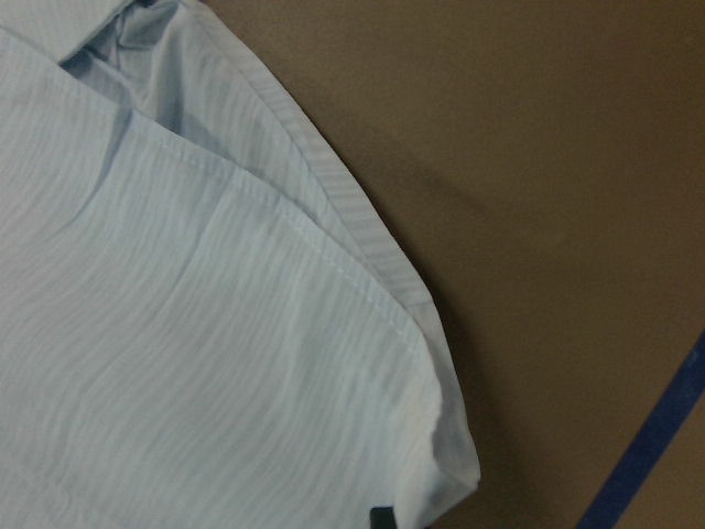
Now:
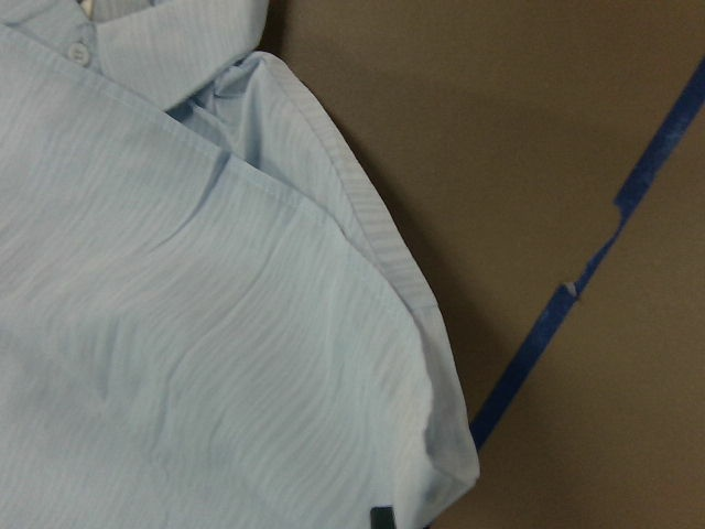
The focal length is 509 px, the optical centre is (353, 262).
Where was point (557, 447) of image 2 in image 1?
out of view
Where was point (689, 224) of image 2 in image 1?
out of view
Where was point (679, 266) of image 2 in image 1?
out of view
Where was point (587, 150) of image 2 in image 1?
out of view
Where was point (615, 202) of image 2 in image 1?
out of view
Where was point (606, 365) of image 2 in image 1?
out of view
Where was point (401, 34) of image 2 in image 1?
out of view
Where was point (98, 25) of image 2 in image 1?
out of view
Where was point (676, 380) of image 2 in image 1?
out of view
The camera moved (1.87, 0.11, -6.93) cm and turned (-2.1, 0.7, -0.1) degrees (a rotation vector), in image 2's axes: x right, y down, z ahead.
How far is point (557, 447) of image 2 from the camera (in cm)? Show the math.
In image 1: out of view, so can't triangulate
Estimated depth ≈ 24.3 cm
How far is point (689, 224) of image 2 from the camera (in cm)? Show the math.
In image 1: out of view, so can't triangulate
Estimated depth ≈ 22.4 cm
